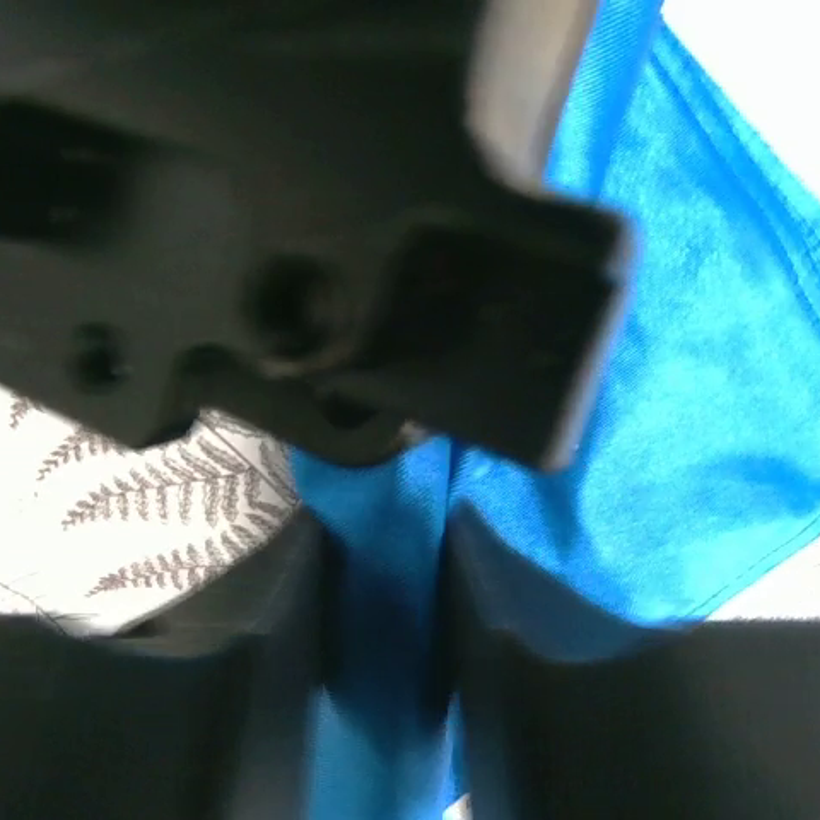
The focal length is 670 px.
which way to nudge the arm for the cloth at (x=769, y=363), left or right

Right.

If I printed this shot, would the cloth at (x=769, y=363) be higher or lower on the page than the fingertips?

Higher.

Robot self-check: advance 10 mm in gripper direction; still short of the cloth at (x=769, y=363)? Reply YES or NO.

YES.

